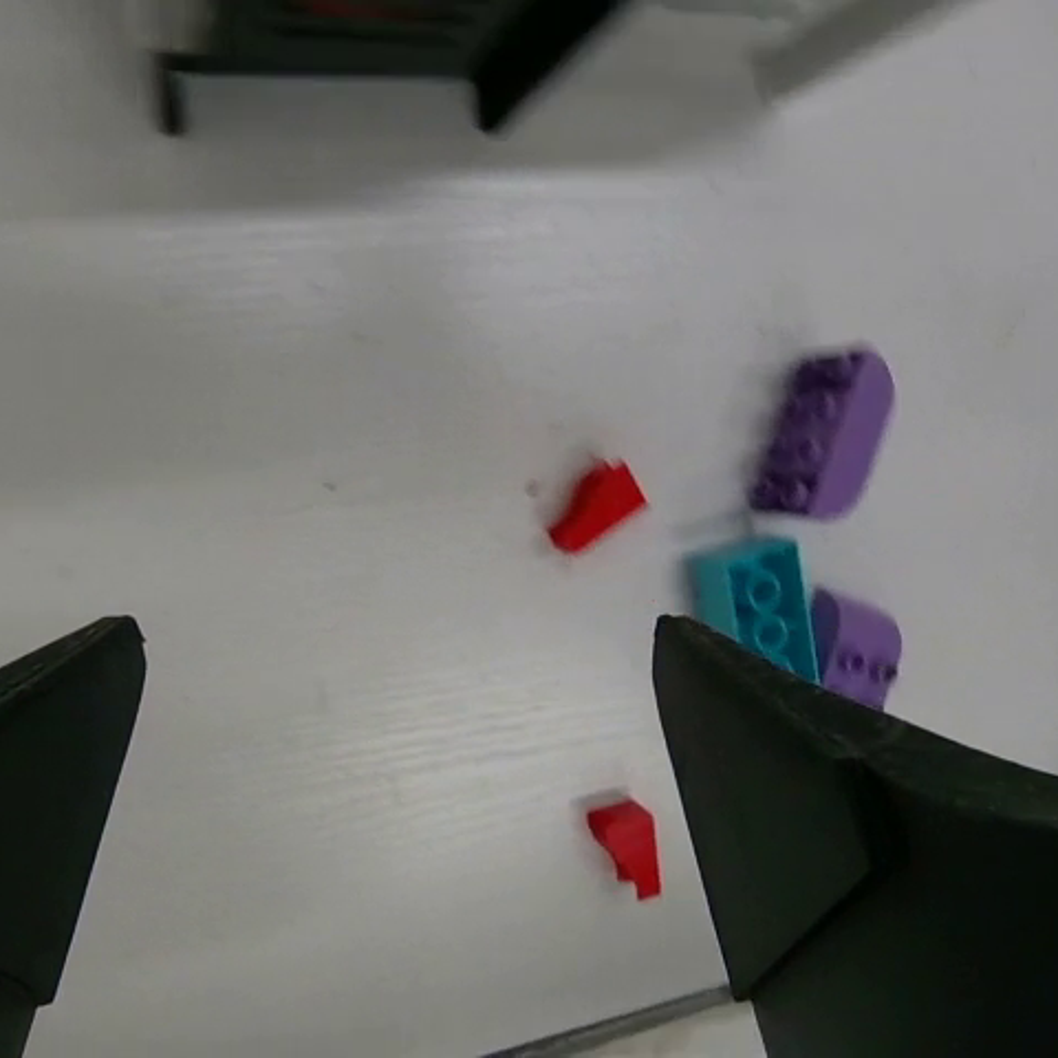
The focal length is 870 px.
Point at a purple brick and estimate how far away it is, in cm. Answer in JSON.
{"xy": [838, 406], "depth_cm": 30.0}
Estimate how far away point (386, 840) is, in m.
0.30
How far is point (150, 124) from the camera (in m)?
0.26
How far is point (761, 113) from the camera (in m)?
0.31
